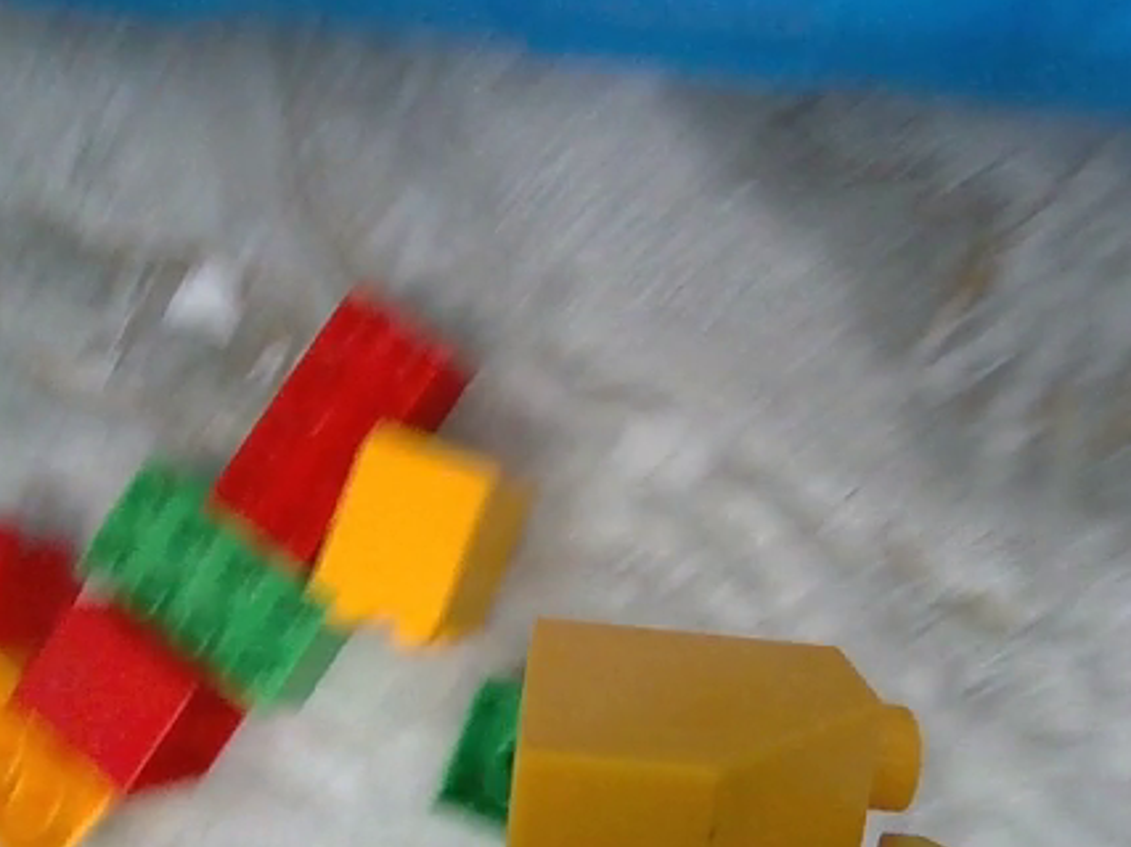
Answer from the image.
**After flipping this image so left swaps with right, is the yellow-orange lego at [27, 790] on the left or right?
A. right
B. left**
A

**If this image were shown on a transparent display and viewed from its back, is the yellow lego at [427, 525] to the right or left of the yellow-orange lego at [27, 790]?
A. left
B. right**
A

